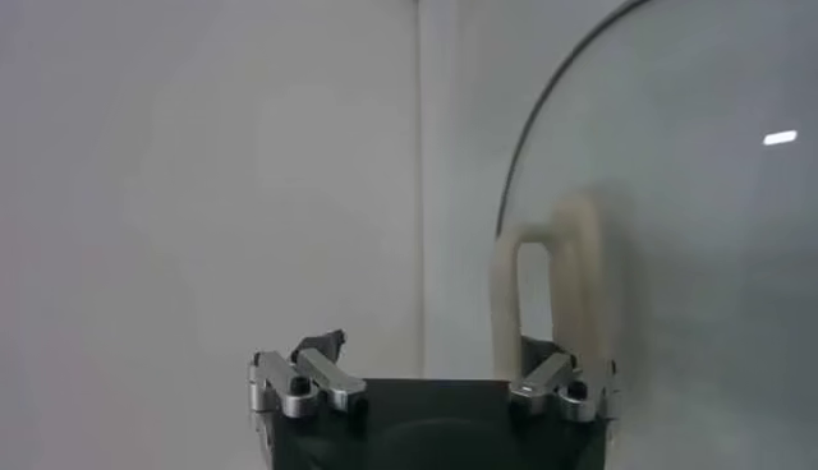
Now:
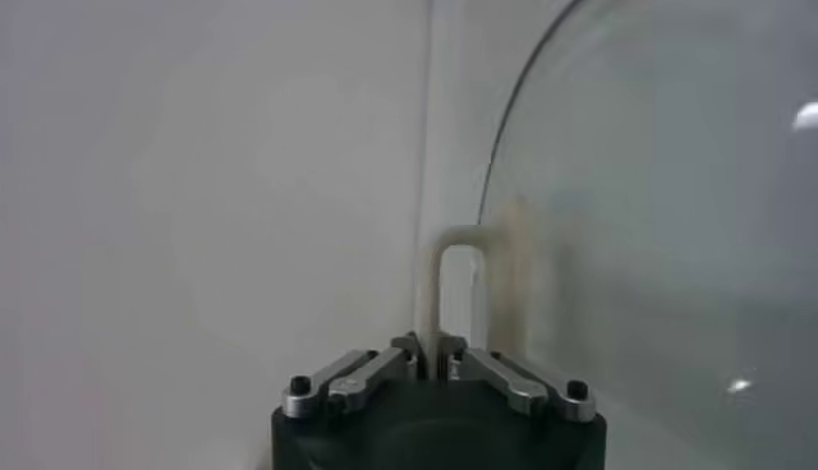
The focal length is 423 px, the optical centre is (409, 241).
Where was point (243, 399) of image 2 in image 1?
[251, 406]
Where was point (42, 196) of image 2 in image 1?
[25, 212]
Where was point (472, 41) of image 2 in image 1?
[463, 28]
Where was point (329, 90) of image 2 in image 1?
[317, 86]
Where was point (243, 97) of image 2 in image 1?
[230, 99]
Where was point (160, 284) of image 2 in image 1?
[156, 295]
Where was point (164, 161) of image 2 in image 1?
[152, 169]
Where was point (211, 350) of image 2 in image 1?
[214, 360]
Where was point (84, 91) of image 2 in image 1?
[62, 101]
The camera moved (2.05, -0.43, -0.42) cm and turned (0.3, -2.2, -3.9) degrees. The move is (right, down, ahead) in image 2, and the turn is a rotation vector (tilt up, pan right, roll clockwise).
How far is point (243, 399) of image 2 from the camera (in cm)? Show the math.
In image 1: (251, 406)
Lens distortion: small
Without the rotation = (251, 406) rotated by (-0.3, 2.2, 3.9) degrees = (258, 396)
Disparity in x = 258 − 243 = 15 px
Pixels from centre = 258 − 409 = -151 px
Depth = (focal length × move right − pixels from centre × move ahead) / disparity = (423 × 2.05 − (-151) × (-0.42)) / 15 = (867.15 − 63.42) / 15 = 803.73 / 15 = 53.6 cm
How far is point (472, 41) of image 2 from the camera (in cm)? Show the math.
In image 1: (463, 28)
Lens distortion: small
Without the rotation = (463, 28) rotated by (-0.3, 2.2, 3.9) degrees = (494, 34)
Disparity in x = 494 − 472 = 22 px
Pixels from centre = 494 − 409 = 85 px
Depth = (focal length × move right − pixels from centre × move ahead) / disparity = (423 × 2.05 − 85 × (-0.42)) / 22 = (867.15 − (-35.7)) / 22 = 902.85 / 22 = 41.0 cm
